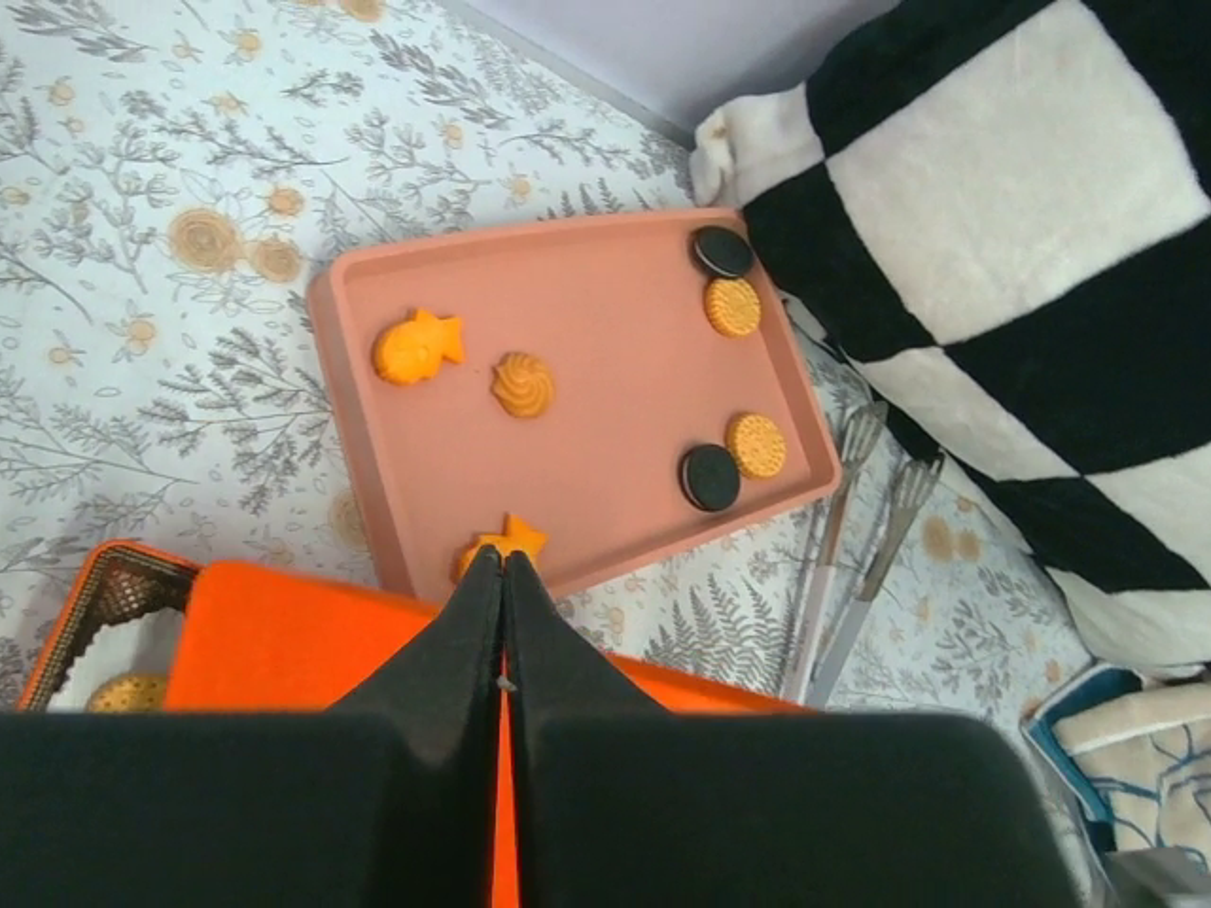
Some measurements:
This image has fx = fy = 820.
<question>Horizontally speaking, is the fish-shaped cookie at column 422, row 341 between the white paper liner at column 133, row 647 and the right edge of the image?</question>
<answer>yes</answer>
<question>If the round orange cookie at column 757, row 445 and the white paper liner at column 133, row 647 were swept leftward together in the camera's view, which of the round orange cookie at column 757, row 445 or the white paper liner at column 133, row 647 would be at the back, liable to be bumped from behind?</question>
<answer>the round orange cookie</answer>
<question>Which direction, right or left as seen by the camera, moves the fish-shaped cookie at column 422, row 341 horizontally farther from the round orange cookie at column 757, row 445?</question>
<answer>left</answer>
